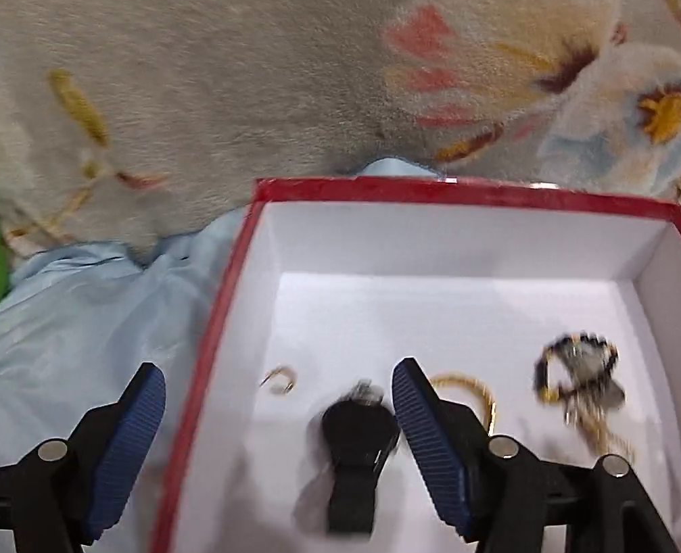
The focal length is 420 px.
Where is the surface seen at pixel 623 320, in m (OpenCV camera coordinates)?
(0.235, 0.038, 0.283)

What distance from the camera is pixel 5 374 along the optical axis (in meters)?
0.25

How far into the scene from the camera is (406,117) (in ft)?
0.92

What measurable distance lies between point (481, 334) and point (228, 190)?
8.74 inches

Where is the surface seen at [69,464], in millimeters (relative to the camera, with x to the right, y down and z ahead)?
(-52, 39, 64)

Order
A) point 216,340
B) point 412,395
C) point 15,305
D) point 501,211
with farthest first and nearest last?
1. point 15,305
2. point 501,211
3. point 216,340
4. point 412,395

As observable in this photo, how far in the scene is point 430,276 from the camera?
12.38 inches

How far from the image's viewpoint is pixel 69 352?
0.802 ft

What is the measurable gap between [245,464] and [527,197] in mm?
242

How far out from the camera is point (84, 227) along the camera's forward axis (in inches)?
13.07

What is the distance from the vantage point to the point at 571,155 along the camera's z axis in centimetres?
31.4

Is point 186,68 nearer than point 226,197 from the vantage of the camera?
Yes

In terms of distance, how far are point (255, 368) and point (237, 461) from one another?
6.0 centimetres

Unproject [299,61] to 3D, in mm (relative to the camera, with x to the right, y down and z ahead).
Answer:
(-22, -137, 241)

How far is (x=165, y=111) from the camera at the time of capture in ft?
0.83

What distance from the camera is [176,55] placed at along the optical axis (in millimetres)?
223

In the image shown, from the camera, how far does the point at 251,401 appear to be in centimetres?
24.6

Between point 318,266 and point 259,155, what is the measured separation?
95 millimetres

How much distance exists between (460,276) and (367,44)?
180mm

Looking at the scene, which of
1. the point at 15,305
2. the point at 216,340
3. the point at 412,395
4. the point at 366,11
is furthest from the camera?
the point at 15,305

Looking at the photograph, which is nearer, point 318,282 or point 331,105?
point 331,105

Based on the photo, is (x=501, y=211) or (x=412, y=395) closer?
(x=412, y=395)

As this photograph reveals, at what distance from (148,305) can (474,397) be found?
239mm
